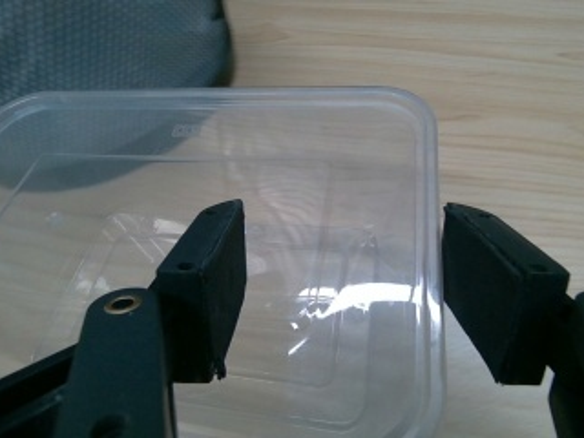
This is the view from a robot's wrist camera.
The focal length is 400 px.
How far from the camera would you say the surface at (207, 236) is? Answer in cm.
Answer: Close to 8.3 centimeters.
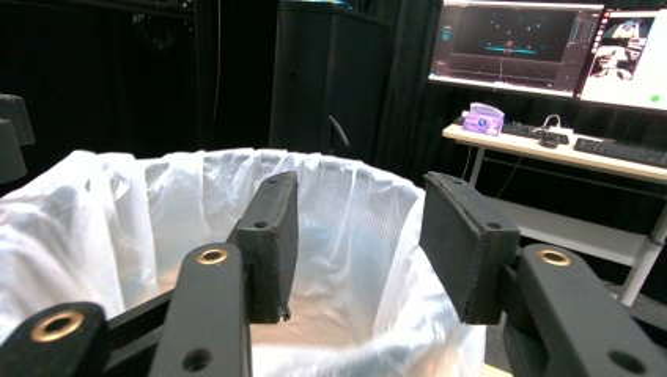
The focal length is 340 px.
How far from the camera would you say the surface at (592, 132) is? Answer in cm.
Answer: Close to 150.3 centimeters.
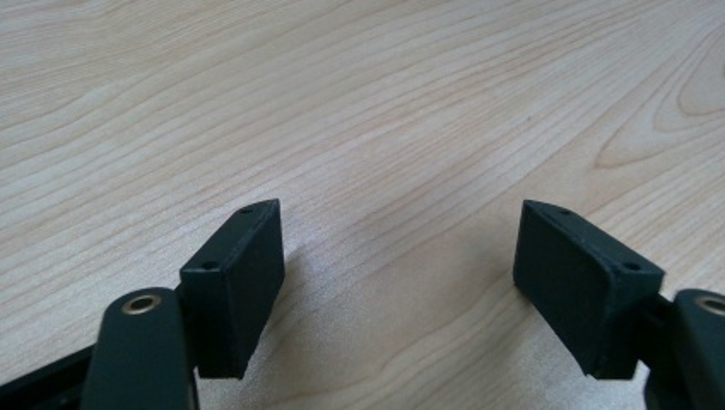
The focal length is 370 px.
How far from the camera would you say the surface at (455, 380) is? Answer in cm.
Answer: Close to 9.6 centimeters.
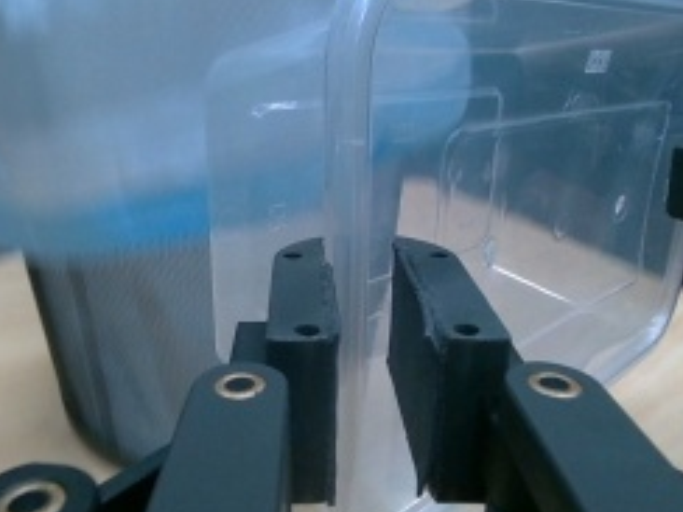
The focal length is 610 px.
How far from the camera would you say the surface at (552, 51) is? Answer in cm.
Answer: Close to 17.9 centimeters.
